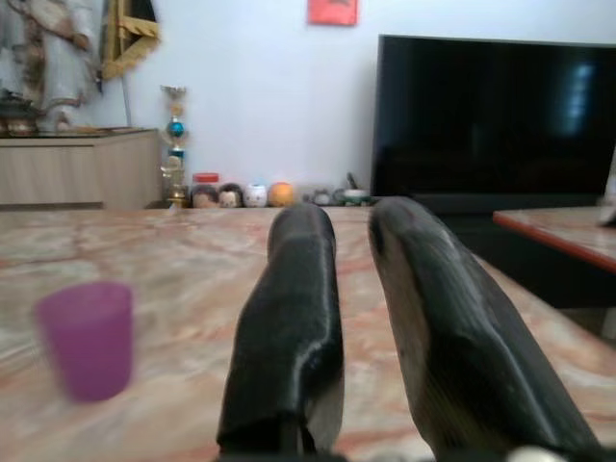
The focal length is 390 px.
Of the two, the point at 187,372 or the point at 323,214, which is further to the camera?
the point at 187,372

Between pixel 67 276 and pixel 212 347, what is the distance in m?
0.292

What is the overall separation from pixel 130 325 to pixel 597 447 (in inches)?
13.26

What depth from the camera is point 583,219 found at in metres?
0.898

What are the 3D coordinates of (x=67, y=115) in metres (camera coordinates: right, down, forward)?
(-0.770, -0.359, 1.251)

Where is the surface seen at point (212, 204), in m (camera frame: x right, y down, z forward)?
(-0.362, -0.088, 1.488)

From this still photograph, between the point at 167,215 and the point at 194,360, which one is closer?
the point at 194,360

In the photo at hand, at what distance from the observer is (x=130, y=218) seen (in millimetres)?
853

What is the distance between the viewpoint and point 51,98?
124.5 centimetres

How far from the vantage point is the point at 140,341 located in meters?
0.392

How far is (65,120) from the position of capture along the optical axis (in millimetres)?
1243

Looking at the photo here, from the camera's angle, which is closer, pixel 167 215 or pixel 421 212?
pixel 421 212

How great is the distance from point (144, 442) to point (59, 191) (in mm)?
961

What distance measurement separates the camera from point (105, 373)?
310mm

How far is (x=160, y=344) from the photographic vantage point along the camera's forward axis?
1.268 ft

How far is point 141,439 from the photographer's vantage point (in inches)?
10.70

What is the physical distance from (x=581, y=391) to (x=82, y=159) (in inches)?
43.29

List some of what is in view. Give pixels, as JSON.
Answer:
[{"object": "cup", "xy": [87, 339]}]
